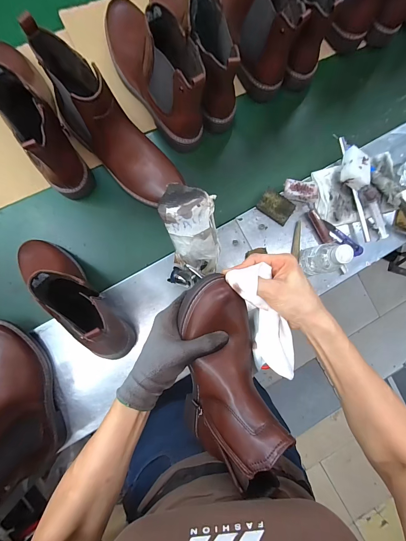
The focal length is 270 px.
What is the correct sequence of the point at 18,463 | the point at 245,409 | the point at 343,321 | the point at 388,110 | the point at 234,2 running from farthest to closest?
the point at 343,321
the point at 388,110
the point at 234,2
the point at 18,463
the point at 245,409

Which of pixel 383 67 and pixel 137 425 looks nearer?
pixel 137 425

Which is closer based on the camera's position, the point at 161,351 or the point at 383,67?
the point at 161,351

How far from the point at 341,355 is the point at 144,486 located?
34.8cm

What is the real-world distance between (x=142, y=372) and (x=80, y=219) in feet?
1.310

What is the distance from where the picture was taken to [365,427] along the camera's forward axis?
0.930 ft

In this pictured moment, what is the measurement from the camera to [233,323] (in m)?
0.326

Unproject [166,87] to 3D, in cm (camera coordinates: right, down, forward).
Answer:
(-5.5, -29.4, 51.4)

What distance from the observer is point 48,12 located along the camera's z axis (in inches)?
26.30

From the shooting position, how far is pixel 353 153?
531 millimetres

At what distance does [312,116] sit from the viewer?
67.5 cm

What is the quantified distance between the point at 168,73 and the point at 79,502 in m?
0.600

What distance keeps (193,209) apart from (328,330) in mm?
270

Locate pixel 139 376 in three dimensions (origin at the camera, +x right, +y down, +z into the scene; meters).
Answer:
(-0.070, 0.123, 0.303)

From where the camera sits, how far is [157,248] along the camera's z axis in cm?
59.7

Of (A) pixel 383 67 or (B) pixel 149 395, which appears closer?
(B) pixel 149 395

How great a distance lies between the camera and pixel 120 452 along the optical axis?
0.303 meters

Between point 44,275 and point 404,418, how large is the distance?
501 millimetres

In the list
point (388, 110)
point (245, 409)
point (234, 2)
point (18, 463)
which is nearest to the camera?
point (245, 409)

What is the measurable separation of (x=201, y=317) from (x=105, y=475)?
0.211 meters

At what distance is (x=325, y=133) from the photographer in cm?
66.3

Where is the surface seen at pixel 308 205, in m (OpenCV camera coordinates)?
(0.220, -0.128, 0.571)

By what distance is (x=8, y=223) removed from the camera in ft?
1.965
